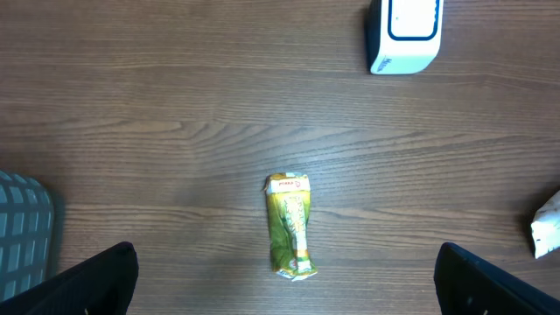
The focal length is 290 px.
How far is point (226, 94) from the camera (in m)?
0.427
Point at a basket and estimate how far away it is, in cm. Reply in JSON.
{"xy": [21, 228], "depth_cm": 30.6}
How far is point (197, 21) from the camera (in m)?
0.441
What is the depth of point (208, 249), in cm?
39.4
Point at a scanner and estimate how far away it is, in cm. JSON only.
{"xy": [404, 32], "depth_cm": 39.0}
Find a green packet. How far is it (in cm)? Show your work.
Pixel: (290, 225)
Edge pixels: (285, 172), (295, 280)
Apparent size = √((295 − 285)² + (280 − 172)²) = 108 px
Actual size ≈ 13.9 cm
Depth = focal length × actual size / apparent size = 290 × 13.9 / 108 = 37.3 cm
